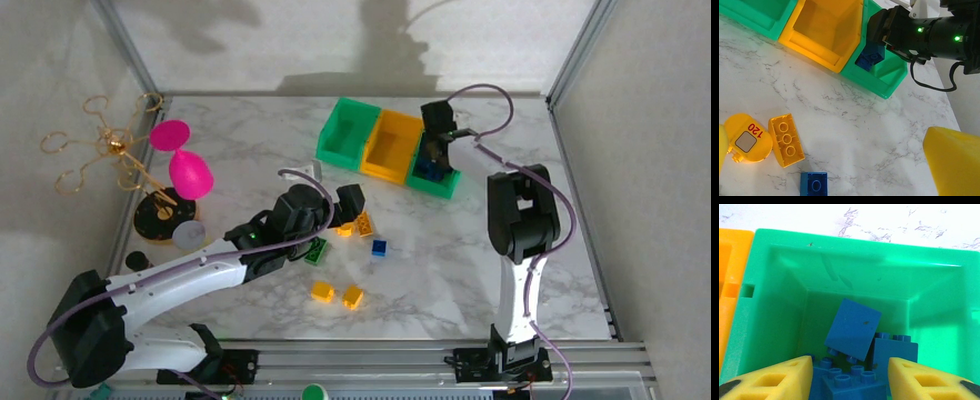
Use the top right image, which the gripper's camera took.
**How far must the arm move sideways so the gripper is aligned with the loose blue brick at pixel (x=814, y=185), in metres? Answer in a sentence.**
I need to move sideways to line up with the loose blue brick at pixel (x=814, y=185), and the move is 0.015 m to the left.

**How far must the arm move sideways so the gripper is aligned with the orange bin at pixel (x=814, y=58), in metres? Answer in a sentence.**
I need to move sideways to line up with the orange bin at pixel (x=814, y=58), and the move is 0.021 m to the left.

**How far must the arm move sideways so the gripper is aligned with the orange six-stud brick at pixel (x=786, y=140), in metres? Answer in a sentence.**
I need to move sideways to line up with the orange six-stud brick at pixel (x=786, y=140), and the move is 0.053 m to the left.

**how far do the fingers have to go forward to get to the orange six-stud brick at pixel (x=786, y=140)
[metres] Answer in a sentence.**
Measured along the approach axis, the fingertips are short of the orange six-stud brick at pixel (x=786, y=140) by 0.117 m.

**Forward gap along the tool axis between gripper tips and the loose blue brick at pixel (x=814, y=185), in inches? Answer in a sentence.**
The forward distance from the fingertips along the gripper's pointing direction to the loose blue brick at pixel (x=814, y=185) is 3.3 in.

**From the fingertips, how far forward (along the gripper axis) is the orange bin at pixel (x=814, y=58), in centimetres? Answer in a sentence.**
Depth-wise, along the approach, the orange bin at pixel (x=814, y=58) lies in front of the fingers by 23.5 cm.

